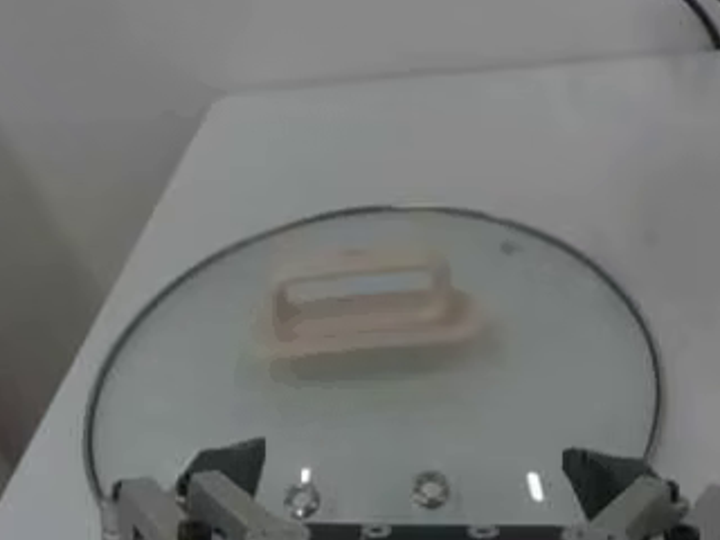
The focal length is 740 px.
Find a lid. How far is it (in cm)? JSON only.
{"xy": [410, 340], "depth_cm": 34.3}
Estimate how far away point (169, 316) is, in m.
0.421
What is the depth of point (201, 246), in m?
0.480
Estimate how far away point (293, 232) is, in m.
0.474
